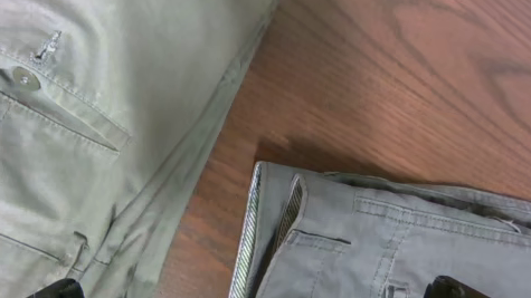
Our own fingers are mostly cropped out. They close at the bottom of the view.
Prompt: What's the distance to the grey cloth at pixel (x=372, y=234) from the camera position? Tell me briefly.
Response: Estimated at 10.8 inches.

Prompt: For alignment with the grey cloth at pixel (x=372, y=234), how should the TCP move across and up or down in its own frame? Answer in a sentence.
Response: The gripper should go 3.5 inches to the right and 3.7 inches down.

